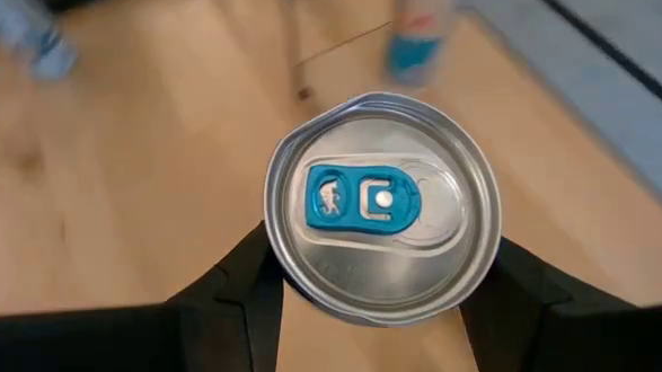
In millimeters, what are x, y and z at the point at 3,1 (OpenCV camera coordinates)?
(-300, -169, 329)

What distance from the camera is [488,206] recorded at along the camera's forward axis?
0.275 feet

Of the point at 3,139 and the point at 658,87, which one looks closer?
the point at 3,139

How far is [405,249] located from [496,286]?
2.0 centimetres

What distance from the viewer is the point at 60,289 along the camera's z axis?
31.7 cm

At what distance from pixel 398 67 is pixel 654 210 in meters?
0.249

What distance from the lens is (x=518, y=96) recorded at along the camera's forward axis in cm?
35.5

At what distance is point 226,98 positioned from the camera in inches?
15.78

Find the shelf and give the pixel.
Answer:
(341, 44)

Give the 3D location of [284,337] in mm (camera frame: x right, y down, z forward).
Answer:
(-39, 126, 307)

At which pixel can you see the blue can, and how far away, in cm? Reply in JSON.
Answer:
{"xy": [421, 33], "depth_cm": 28.9}

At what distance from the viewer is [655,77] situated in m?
1.423

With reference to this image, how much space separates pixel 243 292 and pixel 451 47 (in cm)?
37.9

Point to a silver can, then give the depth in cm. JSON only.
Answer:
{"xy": [382, 206], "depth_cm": 8.3}

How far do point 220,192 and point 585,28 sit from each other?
5.876ft

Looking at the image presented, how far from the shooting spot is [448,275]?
0.080 metres

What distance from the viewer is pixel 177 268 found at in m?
0.326

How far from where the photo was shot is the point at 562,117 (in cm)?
34.5

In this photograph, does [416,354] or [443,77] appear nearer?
[416,354]

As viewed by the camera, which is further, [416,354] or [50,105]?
[50,105]
